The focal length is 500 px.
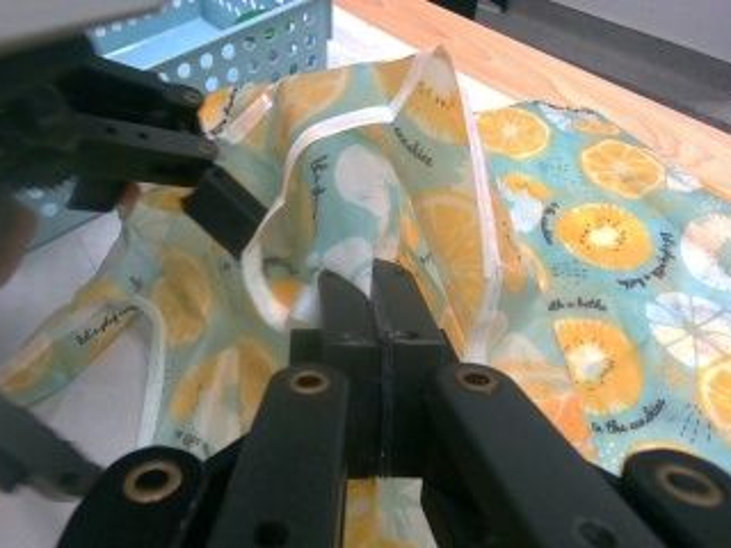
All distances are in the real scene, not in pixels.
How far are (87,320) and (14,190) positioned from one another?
0.117 meters

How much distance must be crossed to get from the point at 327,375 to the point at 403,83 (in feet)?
0.373

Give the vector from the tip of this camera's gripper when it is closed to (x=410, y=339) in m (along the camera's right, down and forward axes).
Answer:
(0.009, 0.004, -0.030)

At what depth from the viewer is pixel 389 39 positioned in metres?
0.432

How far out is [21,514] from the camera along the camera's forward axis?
0.641ft

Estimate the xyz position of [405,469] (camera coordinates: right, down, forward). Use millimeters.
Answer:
(6, 32, 81)

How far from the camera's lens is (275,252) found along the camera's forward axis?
15.7 cm

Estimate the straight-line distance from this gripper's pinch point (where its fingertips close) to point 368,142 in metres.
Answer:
0.058

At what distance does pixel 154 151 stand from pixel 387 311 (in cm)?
10.7

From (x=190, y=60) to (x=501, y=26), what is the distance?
1.682 m

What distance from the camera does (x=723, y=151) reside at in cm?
35.7

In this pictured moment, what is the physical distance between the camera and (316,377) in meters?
0.073

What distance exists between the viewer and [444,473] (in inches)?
2.94

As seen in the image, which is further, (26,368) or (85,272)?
(85,272)

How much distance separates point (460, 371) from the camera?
0.249 feet

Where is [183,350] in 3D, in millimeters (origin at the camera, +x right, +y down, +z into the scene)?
(-88, 37, 232)

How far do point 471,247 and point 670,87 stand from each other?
1.592 m

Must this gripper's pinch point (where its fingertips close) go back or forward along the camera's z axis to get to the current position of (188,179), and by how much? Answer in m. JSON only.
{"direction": "forward", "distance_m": 0.060}

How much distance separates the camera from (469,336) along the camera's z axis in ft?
0.463

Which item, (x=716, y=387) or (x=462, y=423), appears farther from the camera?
(x=716, y=387)

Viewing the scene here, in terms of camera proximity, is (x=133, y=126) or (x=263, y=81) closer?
(x=133, y=126)

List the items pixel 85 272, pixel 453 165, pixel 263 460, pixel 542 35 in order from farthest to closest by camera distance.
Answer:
1. pixel 542 35
2. pixel 85 272
3. pixel 453 165
4. pixel 263 460

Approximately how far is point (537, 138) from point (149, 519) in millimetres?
329

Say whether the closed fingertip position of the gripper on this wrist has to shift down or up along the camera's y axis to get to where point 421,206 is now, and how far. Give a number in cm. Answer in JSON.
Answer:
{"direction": "up", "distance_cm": 2.6}

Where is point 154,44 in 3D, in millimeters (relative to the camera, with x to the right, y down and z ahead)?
(-189, -206, 426)

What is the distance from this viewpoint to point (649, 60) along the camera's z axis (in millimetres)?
1490

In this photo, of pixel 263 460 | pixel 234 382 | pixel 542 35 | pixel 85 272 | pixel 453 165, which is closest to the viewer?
pixel 263 460
